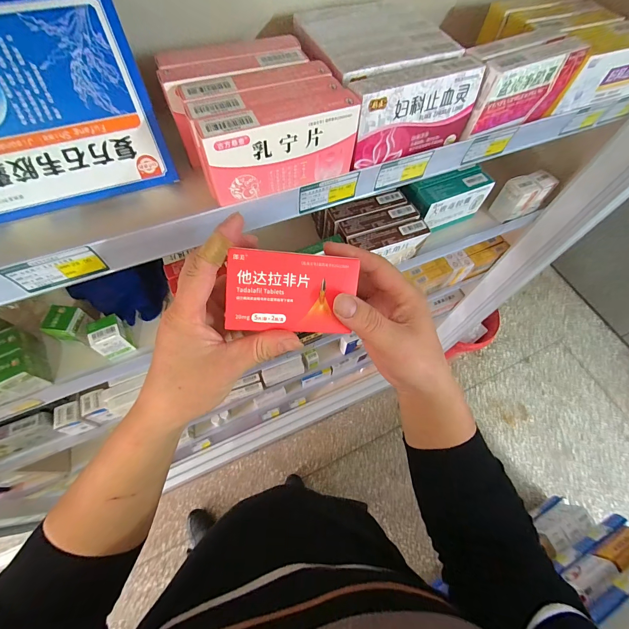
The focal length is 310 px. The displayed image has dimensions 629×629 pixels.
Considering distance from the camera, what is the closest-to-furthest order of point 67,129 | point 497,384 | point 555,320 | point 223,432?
point 67,129 < point 223,432 < point 497,384 < point 555,320

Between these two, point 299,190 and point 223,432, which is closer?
point 299,190

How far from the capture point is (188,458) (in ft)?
3.986

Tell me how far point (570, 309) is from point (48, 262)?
229.7 cm

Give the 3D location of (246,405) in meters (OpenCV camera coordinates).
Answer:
(-0.241, 0.321, 1.090)

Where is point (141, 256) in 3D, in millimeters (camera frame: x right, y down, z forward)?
(-170, -57, 304)

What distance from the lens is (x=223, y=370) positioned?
0.220 metres

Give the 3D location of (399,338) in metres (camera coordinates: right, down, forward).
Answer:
(0.066, 0.018, 0.238)

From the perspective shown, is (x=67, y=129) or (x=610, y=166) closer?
(x=67, y=129)

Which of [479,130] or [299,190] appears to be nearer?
[299,190]

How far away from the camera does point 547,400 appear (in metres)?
1.586

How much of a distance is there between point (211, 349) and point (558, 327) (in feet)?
6.881

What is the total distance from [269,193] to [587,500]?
6.462 feet

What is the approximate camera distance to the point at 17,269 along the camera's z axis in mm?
261

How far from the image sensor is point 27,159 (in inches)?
10.34

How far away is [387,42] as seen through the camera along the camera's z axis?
31.8 centimetres

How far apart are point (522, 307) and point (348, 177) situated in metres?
1.864

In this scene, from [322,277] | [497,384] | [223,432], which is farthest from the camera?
[497,384]

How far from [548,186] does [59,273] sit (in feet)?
2.490

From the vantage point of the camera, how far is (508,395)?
1.585 metres

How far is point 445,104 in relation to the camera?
31.2cm

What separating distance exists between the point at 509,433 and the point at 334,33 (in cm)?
172.3

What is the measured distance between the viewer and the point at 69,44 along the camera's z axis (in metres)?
0.248
